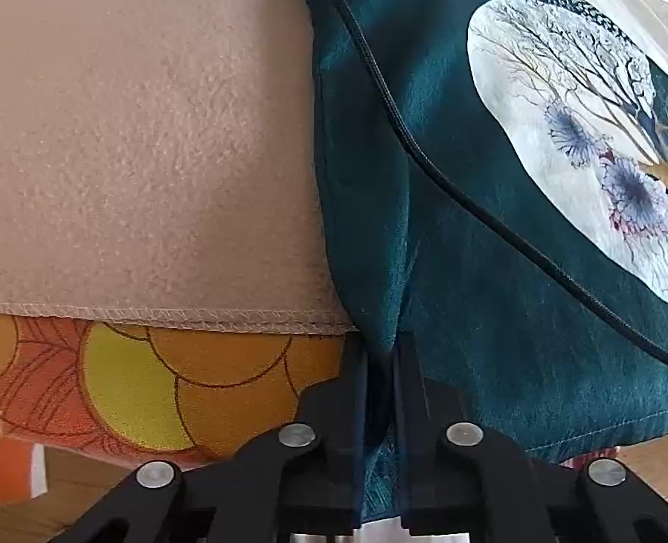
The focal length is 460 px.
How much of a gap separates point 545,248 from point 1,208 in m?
0.196

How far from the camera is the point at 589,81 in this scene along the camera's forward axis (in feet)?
0.792

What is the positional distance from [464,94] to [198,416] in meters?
0.174

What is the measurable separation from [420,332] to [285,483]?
0.237 ft

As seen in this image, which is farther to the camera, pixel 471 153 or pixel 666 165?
pixel 666 165

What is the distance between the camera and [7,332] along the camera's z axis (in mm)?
108

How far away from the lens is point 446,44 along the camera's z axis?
21.0cm

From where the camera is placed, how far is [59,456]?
4.04 inches

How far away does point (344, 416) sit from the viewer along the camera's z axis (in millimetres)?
87

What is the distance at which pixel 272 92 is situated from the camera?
170mm

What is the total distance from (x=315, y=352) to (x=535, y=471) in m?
0.074

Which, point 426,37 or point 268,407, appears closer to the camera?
point 268,407

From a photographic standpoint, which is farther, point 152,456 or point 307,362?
point 307,362

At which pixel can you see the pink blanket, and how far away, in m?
[91, 120], 0.144 m

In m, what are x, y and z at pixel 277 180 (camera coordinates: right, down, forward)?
(-0.019, -0.030, 0.152)

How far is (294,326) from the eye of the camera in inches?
5.13

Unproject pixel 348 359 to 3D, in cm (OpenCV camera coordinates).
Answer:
(0.3, 2.1, 10.8)

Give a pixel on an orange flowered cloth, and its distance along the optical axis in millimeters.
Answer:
(38, 388), 105 millimeters

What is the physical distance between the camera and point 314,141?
0.163 meters

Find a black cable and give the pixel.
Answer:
[460, 196]
